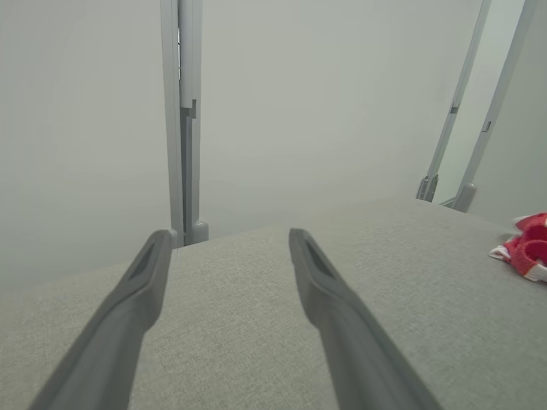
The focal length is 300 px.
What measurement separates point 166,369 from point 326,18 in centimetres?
72.6

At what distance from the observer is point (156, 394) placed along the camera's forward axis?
0.166m

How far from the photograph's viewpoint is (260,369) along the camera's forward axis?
19.2 centimetres

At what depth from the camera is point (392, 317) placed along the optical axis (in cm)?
25.7

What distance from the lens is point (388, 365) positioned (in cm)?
6.2

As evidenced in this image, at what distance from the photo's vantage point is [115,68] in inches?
17.51

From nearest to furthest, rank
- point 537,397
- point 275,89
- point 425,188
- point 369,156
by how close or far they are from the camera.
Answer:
point 537,397 < point 275,89 < point 369,156 < point 425,188

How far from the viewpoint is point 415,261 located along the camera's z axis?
13.86 inches

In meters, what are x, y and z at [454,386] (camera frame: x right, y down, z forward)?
(0.120, 0.121, 0.202)

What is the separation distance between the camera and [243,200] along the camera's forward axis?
72.0 cm

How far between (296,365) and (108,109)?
0.466m

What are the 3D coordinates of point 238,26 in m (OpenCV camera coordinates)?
(-0.064, -0.332, 0.554)

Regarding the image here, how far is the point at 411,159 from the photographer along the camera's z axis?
1.098 metres

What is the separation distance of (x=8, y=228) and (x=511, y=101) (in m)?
1.320

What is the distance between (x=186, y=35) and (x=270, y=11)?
7.07 inches

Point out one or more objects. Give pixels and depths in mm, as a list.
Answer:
- upright grey metal post [184, 108]: 554 mm
- plain pale wall [0, 137]: 374 mm

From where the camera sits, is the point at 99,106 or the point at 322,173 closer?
the point at 99,106

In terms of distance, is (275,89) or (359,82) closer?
(275,89)
